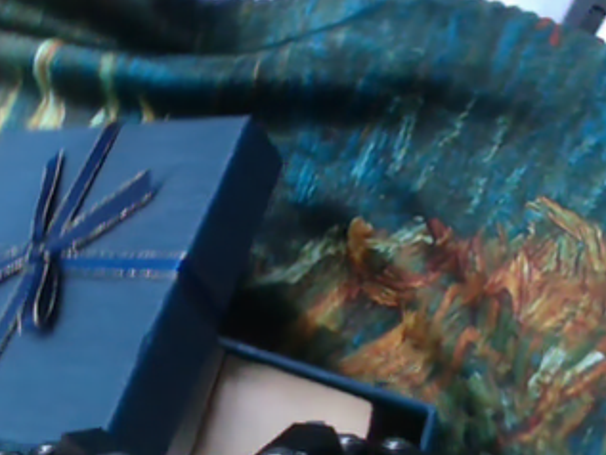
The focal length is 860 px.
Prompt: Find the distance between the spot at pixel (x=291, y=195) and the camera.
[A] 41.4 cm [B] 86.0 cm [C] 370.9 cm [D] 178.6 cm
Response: A

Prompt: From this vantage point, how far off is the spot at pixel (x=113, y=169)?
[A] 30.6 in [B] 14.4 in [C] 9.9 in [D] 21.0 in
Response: B

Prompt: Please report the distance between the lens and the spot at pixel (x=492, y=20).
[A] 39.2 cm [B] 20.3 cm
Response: A

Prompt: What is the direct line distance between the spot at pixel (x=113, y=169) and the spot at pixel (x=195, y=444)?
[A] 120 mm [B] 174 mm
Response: A

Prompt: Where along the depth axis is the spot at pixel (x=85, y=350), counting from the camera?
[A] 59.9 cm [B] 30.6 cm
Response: B

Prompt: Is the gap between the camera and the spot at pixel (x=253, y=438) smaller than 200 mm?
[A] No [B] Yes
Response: A

